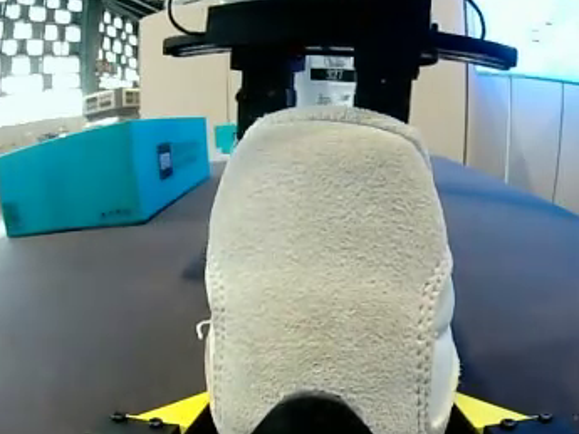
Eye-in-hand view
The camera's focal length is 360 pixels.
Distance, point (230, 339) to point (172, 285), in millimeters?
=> 216
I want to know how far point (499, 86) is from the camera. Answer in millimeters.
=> 1862
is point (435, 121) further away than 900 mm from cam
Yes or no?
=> Yes.
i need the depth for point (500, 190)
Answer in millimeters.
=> 567
